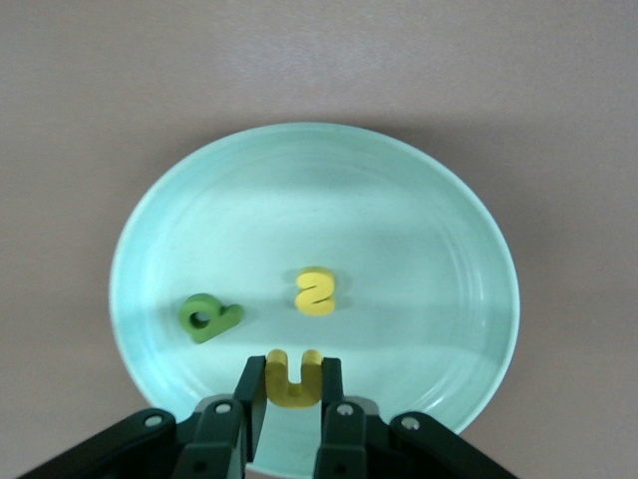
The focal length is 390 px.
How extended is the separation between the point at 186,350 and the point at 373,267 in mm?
115

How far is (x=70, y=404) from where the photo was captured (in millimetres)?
248

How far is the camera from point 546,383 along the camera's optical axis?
0.22m

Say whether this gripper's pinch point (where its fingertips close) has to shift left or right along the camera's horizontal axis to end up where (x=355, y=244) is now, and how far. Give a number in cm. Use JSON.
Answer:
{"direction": "right", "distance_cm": 2.8}

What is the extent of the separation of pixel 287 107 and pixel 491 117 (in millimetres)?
94

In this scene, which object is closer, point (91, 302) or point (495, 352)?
point (495, 352)

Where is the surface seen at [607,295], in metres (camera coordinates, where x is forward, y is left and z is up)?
(0.200, -0.150, -0.029)

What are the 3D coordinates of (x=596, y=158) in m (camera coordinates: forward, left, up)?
(0.178, -0.128, 0.039)

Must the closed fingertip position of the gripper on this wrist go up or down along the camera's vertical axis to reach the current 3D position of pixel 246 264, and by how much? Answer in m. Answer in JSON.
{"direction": "up", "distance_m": 0.047}

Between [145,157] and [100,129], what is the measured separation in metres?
0.03

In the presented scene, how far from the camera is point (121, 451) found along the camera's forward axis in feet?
0.32

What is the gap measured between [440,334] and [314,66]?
14.8cm

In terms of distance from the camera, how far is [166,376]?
0.21m

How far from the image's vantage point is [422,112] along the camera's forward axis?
17.6cm

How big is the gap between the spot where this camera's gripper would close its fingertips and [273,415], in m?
0.08

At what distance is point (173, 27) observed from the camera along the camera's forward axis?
0.559 ft

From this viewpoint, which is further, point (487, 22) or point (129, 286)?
point (129, 286)

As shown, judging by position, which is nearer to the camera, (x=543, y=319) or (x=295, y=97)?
(x=295, y=97)

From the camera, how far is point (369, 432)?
4.44 inches

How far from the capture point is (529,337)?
211 millimetres

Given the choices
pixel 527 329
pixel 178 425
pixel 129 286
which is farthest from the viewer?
pixel 527 329

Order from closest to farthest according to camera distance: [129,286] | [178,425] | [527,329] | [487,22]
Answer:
1. [178,425]
2. [487,22]
3. [129,286]
4. [527,329]

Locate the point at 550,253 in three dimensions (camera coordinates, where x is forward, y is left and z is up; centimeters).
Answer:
(19.5, -11.7, -0.7)

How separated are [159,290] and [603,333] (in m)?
0.24

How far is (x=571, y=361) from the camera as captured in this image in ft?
0.70

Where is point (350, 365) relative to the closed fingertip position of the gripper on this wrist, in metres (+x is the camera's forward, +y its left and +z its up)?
(0.054, -0.027, -0.011)

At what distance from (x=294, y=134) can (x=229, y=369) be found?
140mm
